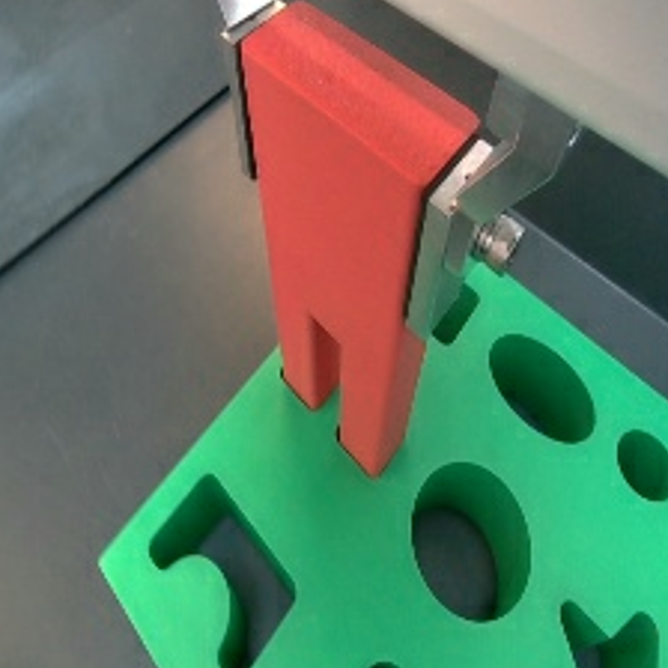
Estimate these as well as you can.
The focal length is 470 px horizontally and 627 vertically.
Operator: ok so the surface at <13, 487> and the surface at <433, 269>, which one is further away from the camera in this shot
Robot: surface at <13, 487>
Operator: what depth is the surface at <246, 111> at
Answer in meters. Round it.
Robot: 0.14
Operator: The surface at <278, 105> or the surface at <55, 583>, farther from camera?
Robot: surface at <55, 583>
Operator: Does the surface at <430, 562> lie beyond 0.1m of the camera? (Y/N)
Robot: Y
